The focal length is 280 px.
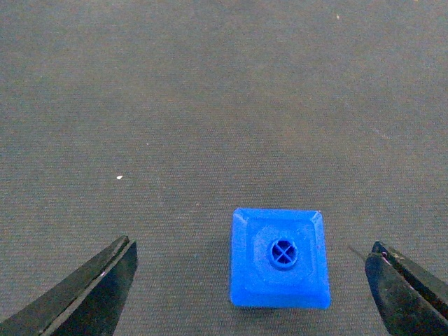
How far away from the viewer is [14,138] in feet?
0.773

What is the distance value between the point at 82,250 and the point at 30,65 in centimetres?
19.7

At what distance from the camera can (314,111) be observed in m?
0.259

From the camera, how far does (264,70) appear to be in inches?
10.99

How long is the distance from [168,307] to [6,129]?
0.204 m

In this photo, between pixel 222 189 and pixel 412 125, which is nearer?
pixel 222 189

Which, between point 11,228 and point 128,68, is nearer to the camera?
point 11,228

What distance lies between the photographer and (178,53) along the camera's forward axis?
0.934 feet

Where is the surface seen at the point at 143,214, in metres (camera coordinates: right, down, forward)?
(-0.065, 0.030, 0.211)

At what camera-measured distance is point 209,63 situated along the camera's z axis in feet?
0.921

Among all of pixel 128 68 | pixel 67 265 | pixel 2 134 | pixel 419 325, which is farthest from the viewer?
pixel 128 68

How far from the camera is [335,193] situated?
22.4cm

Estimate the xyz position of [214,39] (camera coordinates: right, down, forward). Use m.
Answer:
(-0.017, -0.144, 0.297)

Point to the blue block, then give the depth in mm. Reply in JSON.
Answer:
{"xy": [280, 258], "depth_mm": 129}

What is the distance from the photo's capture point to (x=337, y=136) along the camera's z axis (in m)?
0.248

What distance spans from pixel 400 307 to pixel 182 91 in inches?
9.24

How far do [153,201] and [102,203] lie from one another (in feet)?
0.128

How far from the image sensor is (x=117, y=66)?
27.5cm
